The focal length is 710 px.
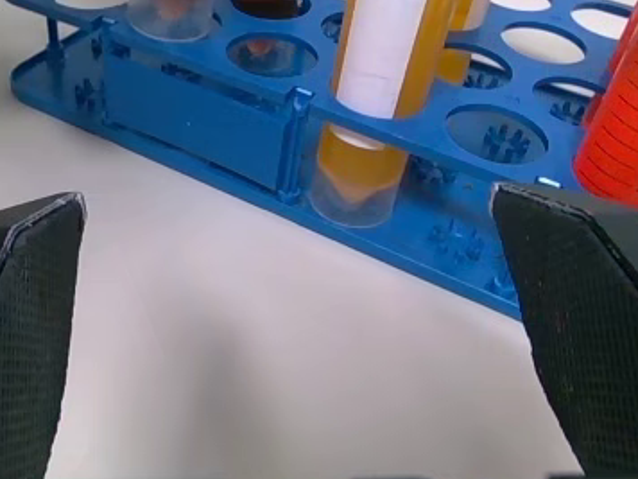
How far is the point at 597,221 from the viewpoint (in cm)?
8.3

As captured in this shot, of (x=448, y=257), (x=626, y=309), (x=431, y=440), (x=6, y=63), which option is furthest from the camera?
(x=6, y=63)

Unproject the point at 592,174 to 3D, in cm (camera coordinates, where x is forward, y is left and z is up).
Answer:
(18.1, -6.6, 1.6)

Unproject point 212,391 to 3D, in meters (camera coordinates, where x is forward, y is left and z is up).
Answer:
(0.172, 0.026, -0.037)

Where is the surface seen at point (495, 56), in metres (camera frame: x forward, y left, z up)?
(0.229, -0.055, 0.058)

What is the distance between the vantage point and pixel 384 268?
0.214m

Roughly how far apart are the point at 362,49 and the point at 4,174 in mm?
120

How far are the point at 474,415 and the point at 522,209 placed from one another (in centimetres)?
9.4

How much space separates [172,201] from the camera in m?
0.219

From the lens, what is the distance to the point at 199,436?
16.2cm

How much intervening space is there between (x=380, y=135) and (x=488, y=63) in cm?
6.8

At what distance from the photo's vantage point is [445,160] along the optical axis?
0.601ft

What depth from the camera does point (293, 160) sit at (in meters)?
0.209

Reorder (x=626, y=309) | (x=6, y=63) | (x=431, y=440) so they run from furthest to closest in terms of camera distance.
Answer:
1. (x=6, y=63)
2. (x=431, y=440)
3. (x=626, y=309)

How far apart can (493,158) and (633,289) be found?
0.128 metres

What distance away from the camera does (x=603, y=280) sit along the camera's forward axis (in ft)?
0.262

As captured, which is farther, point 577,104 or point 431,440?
point 577,104

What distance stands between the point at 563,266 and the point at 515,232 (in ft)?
0.050

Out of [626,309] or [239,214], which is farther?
[239,214]

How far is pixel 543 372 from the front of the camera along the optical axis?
3.74 inches

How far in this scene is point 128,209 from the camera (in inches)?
8.42

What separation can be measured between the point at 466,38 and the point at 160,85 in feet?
0.329

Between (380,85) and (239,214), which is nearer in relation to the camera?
(380,85)
